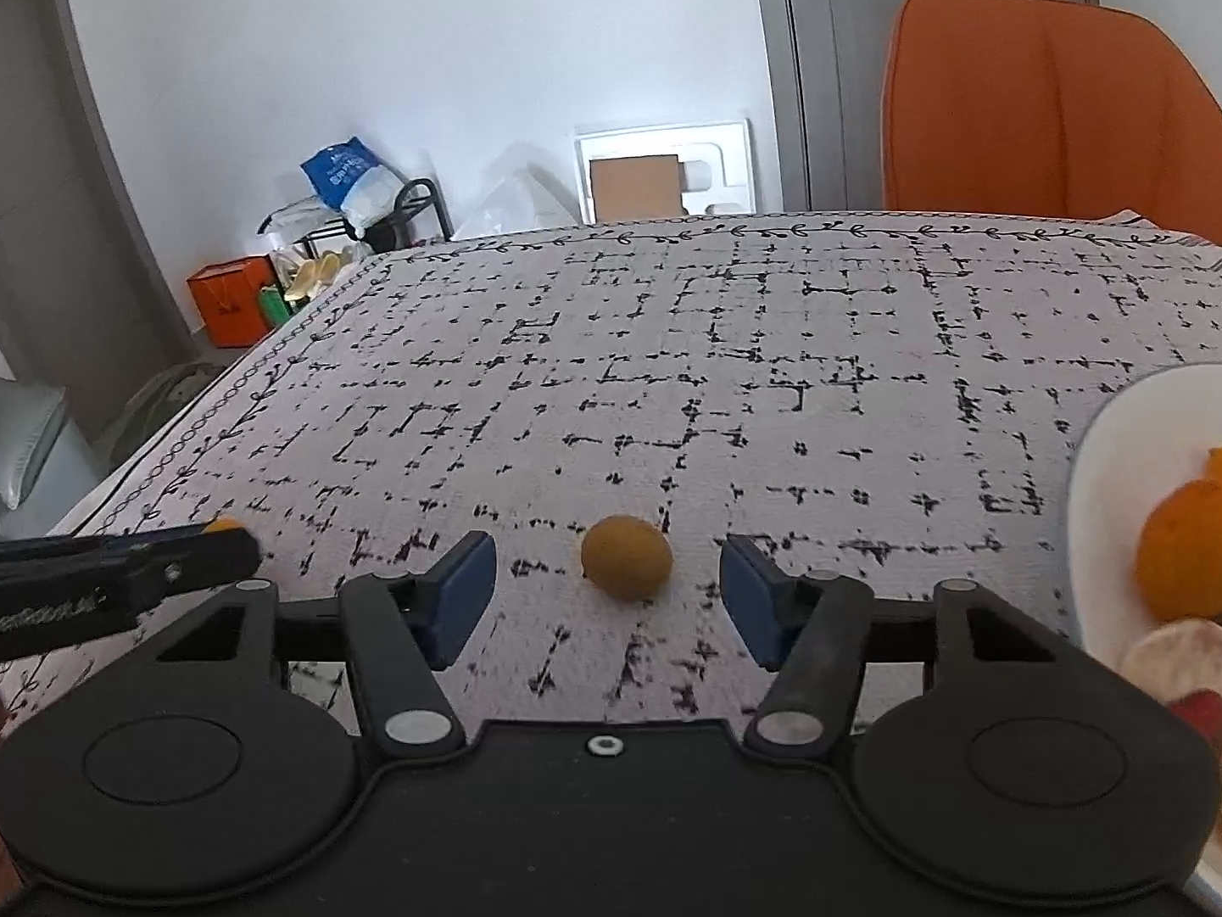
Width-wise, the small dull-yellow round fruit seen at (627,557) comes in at 1.1 inches.
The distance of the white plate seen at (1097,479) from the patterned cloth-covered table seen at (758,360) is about 6.3 inches.
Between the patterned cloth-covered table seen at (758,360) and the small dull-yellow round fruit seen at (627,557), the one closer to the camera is the small dull-yellow round fruit.
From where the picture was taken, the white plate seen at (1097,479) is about 5.5 inches away.
